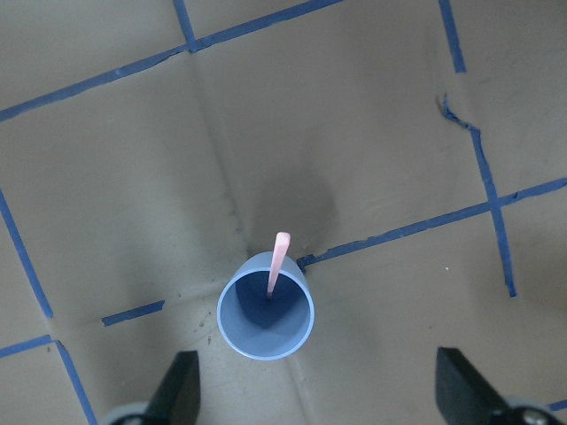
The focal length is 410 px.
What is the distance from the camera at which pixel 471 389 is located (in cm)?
11.9

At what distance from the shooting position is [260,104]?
1.334 ft

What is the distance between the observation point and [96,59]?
1.327 feet

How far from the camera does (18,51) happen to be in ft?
1.331

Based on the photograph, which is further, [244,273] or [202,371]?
[202,371]

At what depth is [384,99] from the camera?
40.3 cm

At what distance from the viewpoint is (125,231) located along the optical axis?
16.98 inches

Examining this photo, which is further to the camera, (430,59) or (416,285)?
(416,285)

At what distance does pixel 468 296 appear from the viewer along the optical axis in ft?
1.410

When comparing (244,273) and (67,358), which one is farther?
(67,358)

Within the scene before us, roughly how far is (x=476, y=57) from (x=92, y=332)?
49.1 centimetres

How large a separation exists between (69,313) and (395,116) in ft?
1.329

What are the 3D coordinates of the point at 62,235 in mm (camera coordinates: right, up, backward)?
(-240, -28, -434)

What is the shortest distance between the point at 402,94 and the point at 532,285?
241mm

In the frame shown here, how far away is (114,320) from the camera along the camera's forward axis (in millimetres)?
447

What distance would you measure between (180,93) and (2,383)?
38.8 centimetres

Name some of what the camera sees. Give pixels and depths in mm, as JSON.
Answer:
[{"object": "chopstick", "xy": [278, 257], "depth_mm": 327}, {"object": "cup", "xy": [264, 316], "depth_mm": 400}]

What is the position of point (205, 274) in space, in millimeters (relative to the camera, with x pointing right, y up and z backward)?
(-89, -69, -436)
